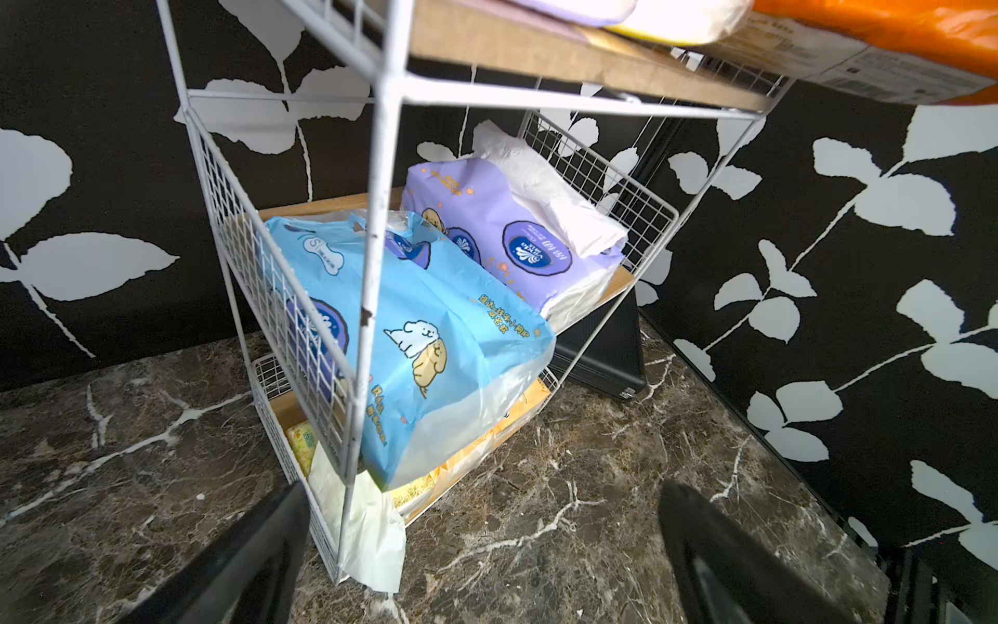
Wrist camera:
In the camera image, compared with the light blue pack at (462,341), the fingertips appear lower.
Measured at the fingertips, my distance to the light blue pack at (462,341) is 7.3 cm.
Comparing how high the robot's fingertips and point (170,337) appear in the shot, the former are lower.
